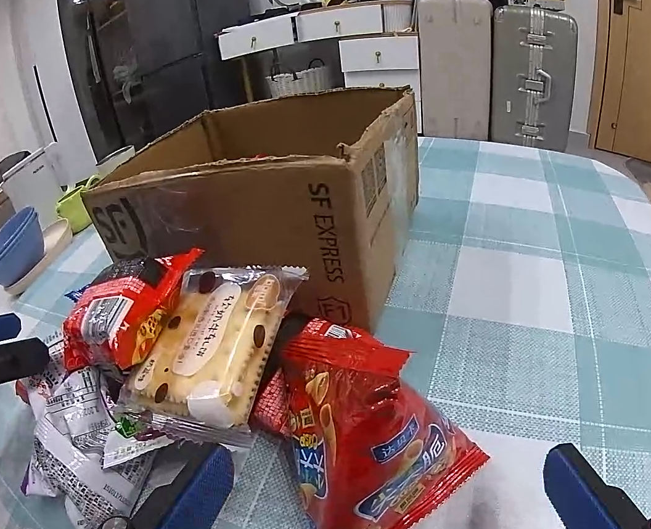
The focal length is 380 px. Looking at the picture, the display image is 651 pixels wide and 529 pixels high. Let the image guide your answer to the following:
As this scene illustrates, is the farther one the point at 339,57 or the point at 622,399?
the point at 339,57

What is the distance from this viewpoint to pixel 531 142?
1587mm

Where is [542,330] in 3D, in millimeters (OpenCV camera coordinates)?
(137, 38, 208)

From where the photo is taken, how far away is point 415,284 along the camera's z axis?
0.871ft

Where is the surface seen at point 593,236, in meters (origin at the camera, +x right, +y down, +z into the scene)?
(0.241, -0.038, 0.285)

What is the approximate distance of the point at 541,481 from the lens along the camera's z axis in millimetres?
133

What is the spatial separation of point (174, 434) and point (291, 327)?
8.3cm

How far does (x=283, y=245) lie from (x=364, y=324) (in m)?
0.066

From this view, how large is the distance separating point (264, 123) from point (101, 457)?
0.310 meters

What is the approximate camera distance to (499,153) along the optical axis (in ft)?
1.534

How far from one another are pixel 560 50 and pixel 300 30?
4.231 ft

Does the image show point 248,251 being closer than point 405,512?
No

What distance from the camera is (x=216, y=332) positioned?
164mm

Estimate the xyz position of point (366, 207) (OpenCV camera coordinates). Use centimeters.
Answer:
(2.0, -2.8, 18.6)

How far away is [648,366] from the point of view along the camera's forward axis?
16.6 centimetres

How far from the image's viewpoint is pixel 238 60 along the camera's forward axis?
2220 mm

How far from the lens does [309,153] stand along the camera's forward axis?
0.358 metres

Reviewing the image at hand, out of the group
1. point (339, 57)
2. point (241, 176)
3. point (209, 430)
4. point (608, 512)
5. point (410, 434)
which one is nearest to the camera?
point (608, 512)

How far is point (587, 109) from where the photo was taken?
1874 millimetres

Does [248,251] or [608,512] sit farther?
[248,251]

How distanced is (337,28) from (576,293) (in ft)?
6.339

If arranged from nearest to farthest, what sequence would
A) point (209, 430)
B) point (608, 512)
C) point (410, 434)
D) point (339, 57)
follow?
point (608, 512), point (410, 434), point (209, 430), point (339, 57)

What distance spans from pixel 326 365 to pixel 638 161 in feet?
9.196
